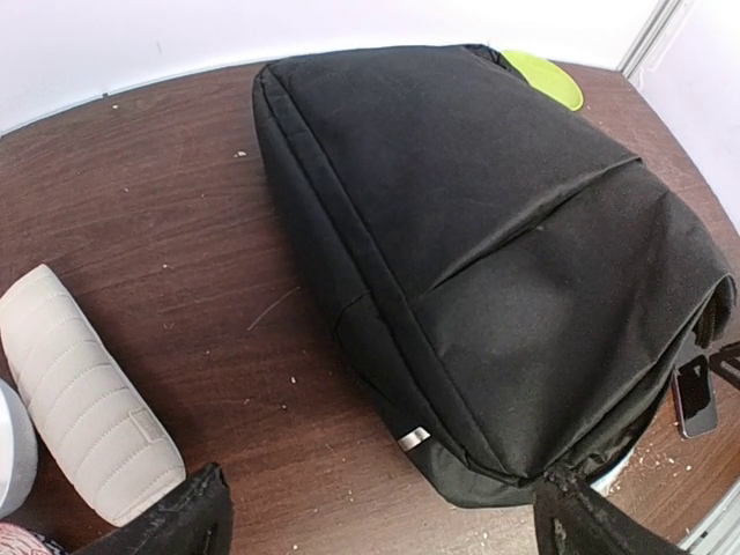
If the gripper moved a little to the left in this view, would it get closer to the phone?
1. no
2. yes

1

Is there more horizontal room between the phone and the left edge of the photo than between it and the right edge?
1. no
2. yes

2

